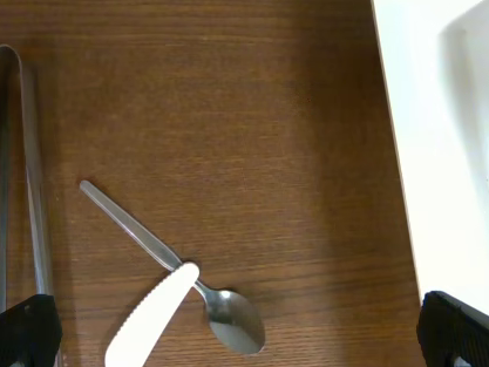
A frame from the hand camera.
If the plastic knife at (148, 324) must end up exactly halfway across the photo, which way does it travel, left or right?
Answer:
Right
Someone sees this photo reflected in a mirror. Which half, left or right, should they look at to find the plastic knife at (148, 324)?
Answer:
Right
